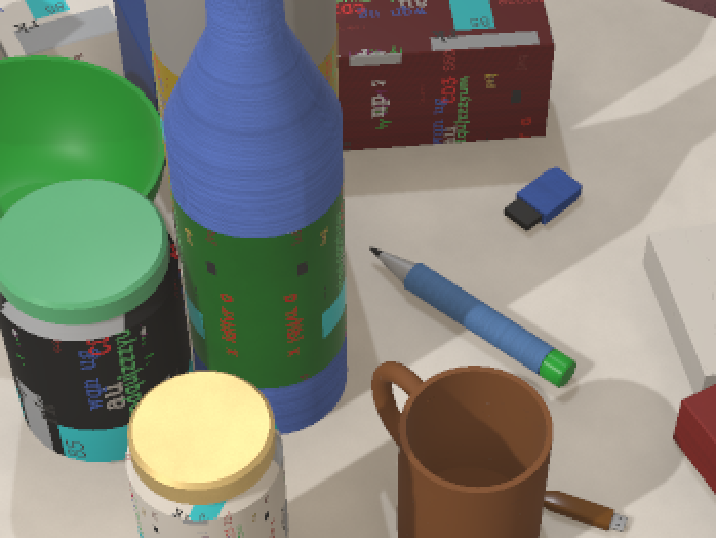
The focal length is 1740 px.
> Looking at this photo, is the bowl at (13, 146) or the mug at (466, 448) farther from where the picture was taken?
Farther: the bowl
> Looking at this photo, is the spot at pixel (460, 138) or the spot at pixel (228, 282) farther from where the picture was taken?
Farther: the spot at pixel (460, 138)
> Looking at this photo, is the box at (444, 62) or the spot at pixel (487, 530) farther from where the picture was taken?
Farther: the box at (444, 62)
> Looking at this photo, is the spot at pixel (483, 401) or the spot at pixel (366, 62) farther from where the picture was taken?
Farther: the spot at pixel (366, 62)
